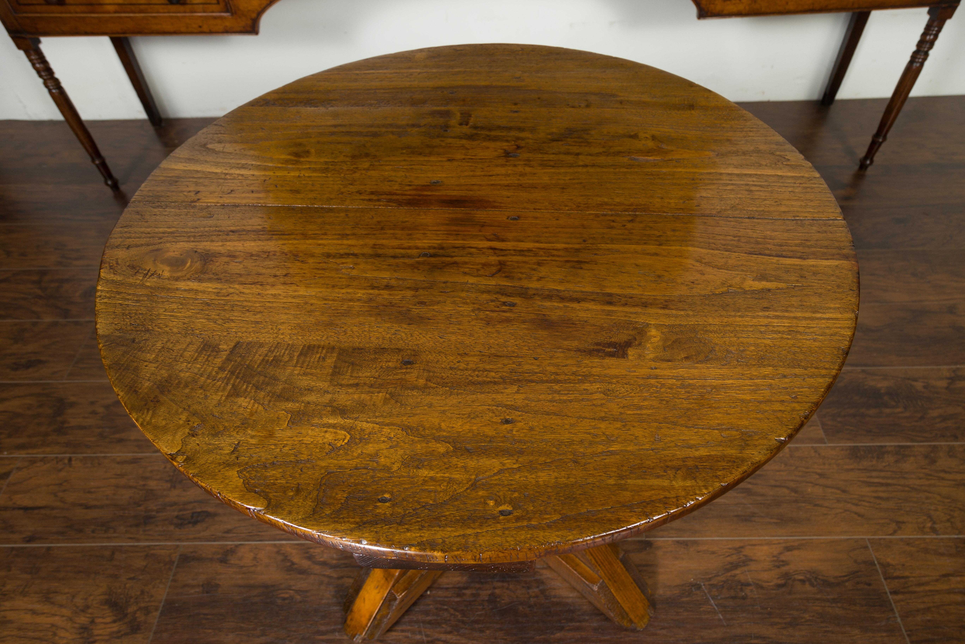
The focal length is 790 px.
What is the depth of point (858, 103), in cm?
240.8
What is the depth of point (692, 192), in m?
1.129
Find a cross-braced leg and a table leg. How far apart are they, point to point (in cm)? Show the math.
Cross-braced leg: pixel (607, 582), depth: about 124.9 cm
Table leg: pixel (66, 106), depth: about 195.5 cm
Gap across the image: about 155.2 cm
Depth gap = 195.5 - 124.9 = 70.6 cm
Straight-line distance = sqrt(gap across the image^2 + depth gap^2) = sqrt(155.2^2 + 70.6^2) = 170.5 cm
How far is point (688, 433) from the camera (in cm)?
85.7
